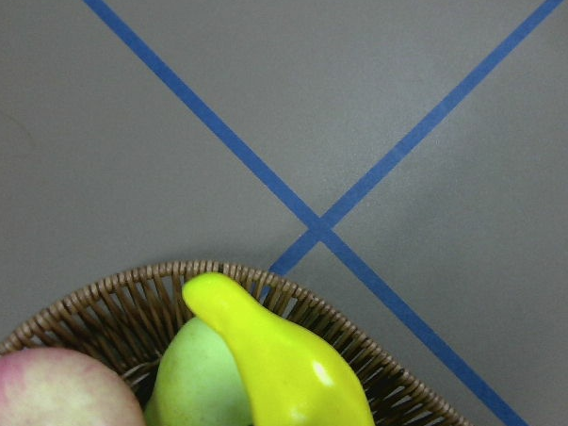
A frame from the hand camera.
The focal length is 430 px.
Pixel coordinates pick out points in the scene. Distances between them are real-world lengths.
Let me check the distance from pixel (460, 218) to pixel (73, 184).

24.6 cm

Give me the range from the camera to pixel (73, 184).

25.9 cm

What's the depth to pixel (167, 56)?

29.1 cm

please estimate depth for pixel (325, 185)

28.2 cm

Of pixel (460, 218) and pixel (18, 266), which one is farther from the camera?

Pixel (460, 218)

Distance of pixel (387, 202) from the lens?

28.5 cm

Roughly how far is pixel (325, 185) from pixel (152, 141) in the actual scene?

11.3 cm

